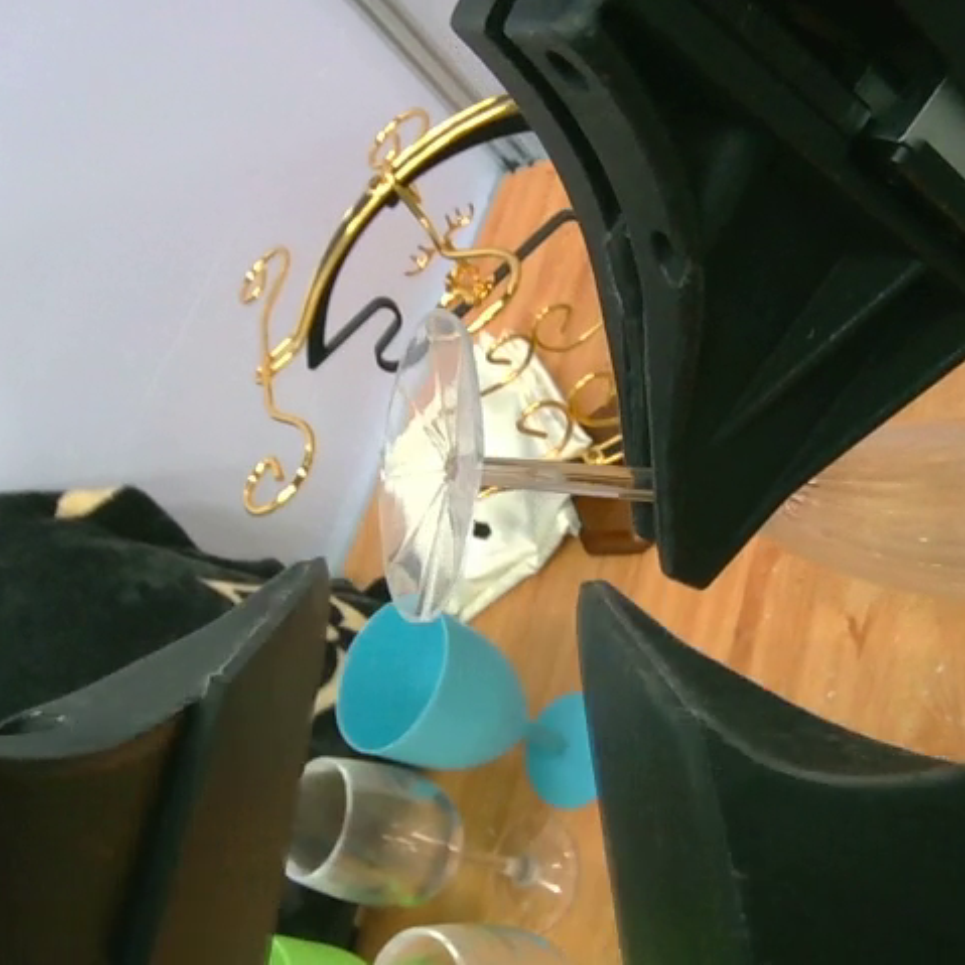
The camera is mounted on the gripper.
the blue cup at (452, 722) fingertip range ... 0.266 m.
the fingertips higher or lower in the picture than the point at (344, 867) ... Higher.
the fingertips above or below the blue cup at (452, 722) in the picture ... Above.
